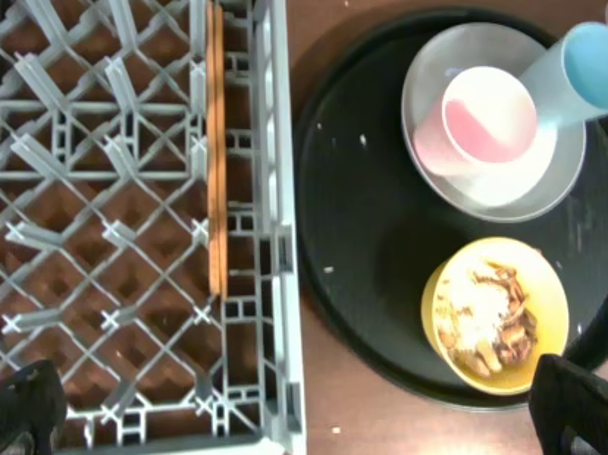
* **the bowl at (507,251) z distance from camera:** 40 centimetres
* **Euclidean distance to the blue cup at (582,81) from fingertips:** 40 centimetres
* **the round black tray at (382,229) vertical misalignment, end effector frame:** down 12 centimetres
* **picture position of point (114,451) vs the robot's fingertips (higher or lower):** lower
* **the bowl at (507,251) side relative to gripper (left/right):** right
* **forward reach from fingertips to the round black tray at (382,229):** 30 centimetres
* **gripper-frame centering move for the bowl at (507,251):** right 17 centimetres, then down 13 centimetres
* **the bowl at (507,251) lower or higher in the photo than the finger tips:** higher
